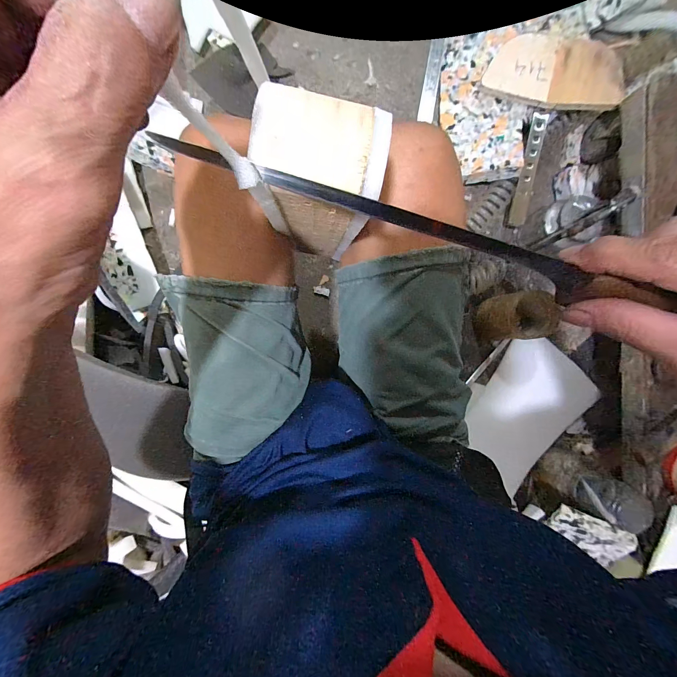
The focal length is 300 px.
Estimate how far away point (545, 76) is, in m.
0.57
